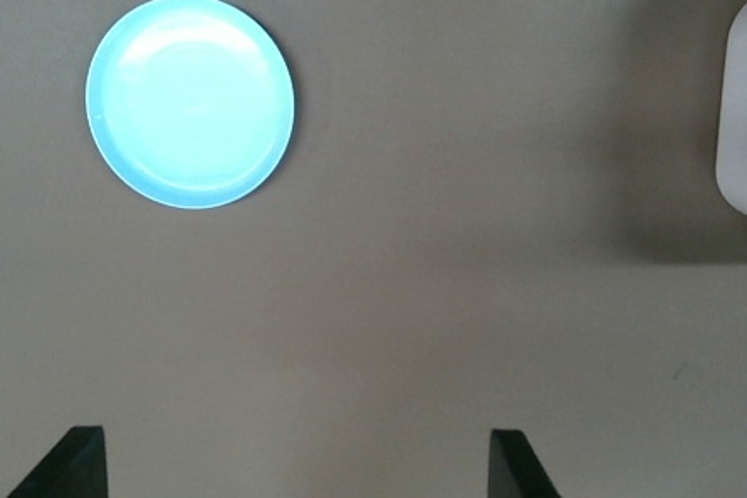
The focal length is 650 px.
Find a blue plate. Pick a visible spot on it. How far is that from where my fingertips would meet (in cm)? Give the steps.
Where the fingertips would meet: at (296, 465), depth ≈ 16.4 cm
Blue plate: at (188, 83), depth ≈ 57.7 cm
Forward = object depth - fingertip depth = 57.7 - 16.4 = 41.3 cm
Right of the fingertips ≈ -12.2 cm
Down from the fingertips ≈ -18.4 cm
Distance = √(forward² + right² + down²) = √(41.3² + (-12.2)² + (-18.4)²) = 46.8 cm
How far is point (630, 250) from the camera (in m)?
0.600
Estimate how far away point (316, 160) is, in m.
0.593
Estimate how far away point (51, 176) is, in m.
0.607
